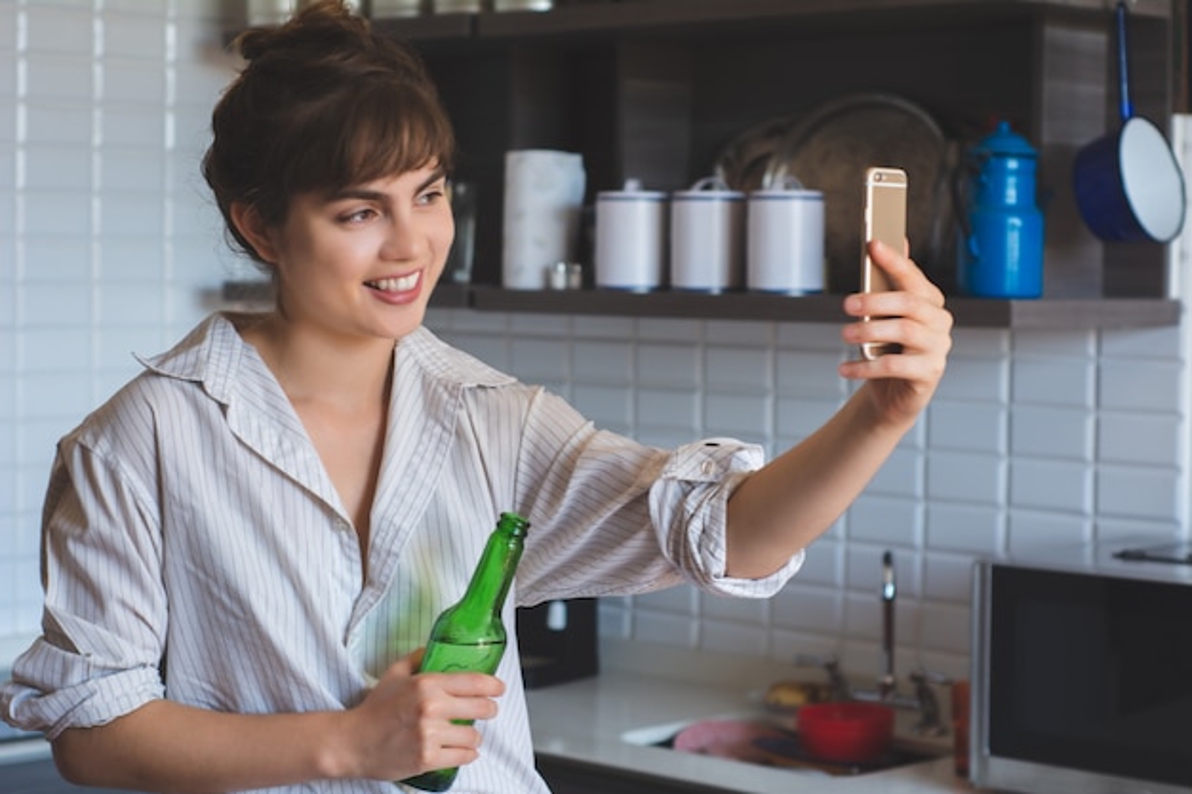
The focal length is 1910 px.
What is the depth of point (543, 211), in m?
3.010
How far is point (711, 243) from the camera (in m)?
2.811
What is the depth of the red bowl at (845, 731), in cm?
284.4
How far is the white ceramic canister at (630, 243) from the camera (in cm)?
287.5
